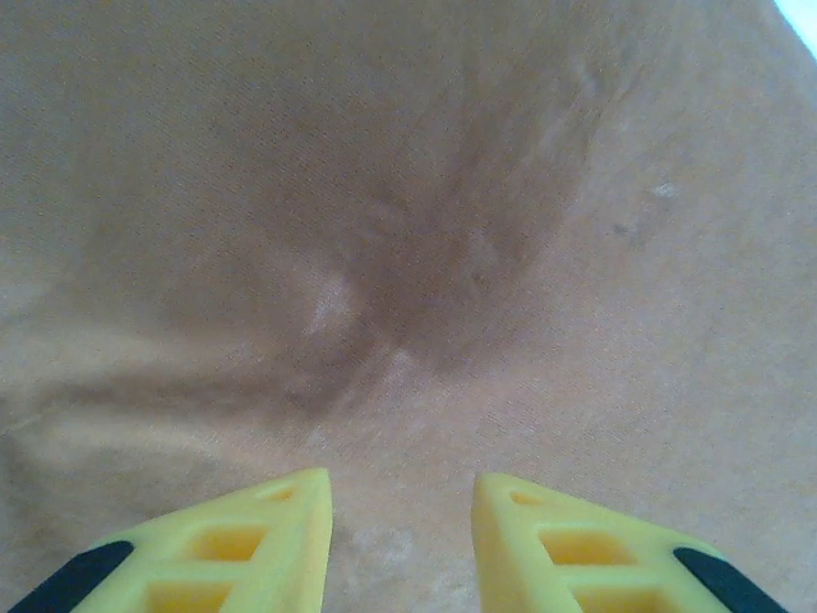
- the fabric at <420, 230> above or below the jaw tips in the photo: above
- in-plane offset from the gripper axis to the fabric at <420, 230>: right by 0.4 cm, then up by 3.0 cm
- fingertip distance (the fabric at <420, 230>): 7.5 cm
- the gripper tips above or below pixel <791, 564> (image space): above
